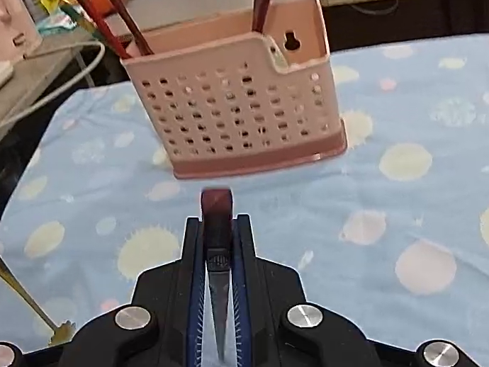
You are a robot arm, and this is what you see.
Which horizontal direction in the frame leads the light blue planet-print cloth seen at <486, 212> to the pink perforated basket seen at <234, 100>?
left

Which direction on screen, down or up, brings the pink perforated basket seen at <234, 100> to the light blue planet-print cloth seen at <486, 212>?
down

From what you can see, is the pink perforated basket seen at <234, 100> too wide to fit between fingers opened to 300 mm? True or false?
false

